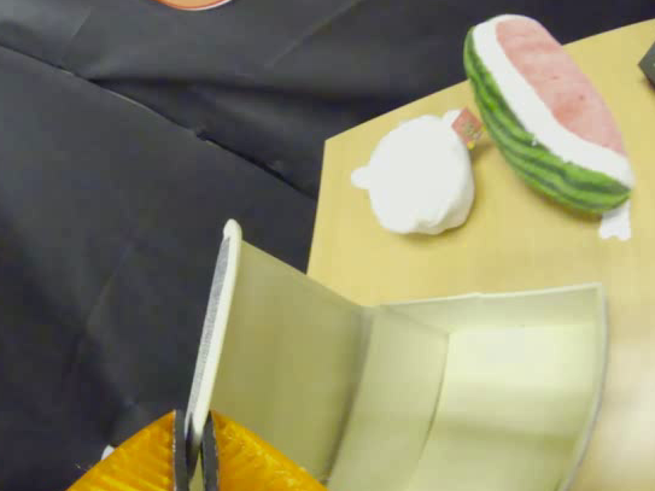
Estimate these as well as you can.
Between the white round plush at 420,175 and the surface at 147,52, the one more in the foreground is the white round plush at 420,175.
The distance from the camera to the storage box at 486,384 is 37.3 cm.
In this image, the depth of the surface at 407,472 is roughly 34.6 cm.
Of the surface at 222,446 and the surface at 99,398, the one in front from the camera's view is the surface at 222,446.
In the comparison between the surface at 454,227 and the surface at 232,109, the closer to the camera is the surface at 454,227.
In camera coordinates, the surface at 374,93 has a depth of 74.6 cm.
